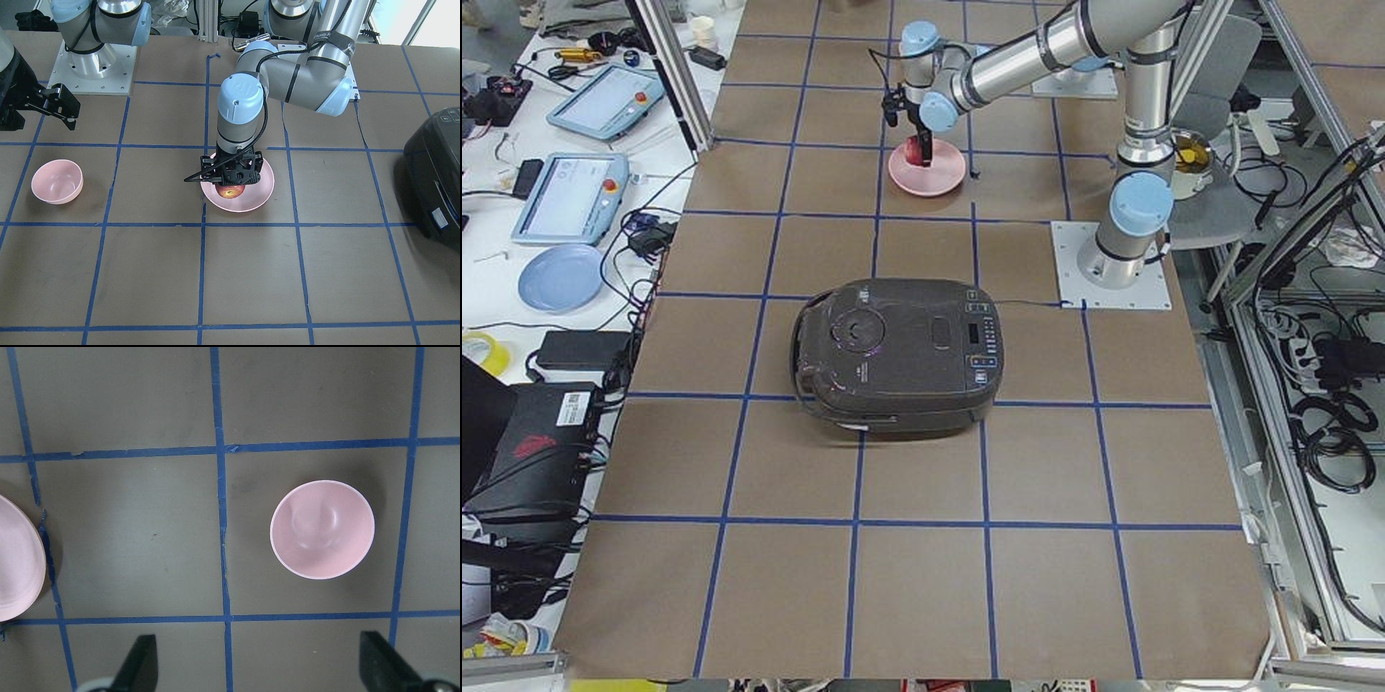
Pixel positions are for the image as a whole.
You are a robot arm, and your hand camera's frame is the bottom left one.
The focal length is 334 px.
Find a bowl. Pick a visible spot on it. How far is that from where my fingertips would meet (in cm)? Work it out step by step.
Where the fingertips would meet: pixel (256, 640), depth ~ 16.0 cm
Bowl: pixel (323, 529), depth ~ 43.8 cm
Ahead = object depth - fingertip depth = 43.8 - 16.0 = 27.8 cm
Right of the fingertips ~ 10.9 cm
Down from the fingertips ~ -4.7 cm
Straight-line distance = sqrt(ahead**2 + right**2 + down**2) = sqrt(27.8**2 + 10.9**2 + (-4.7)**2) = 30.2 cm
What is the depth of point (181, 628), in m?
0.489
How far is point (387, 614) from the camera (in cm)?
47.5
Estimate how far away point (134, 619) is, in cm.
48.7
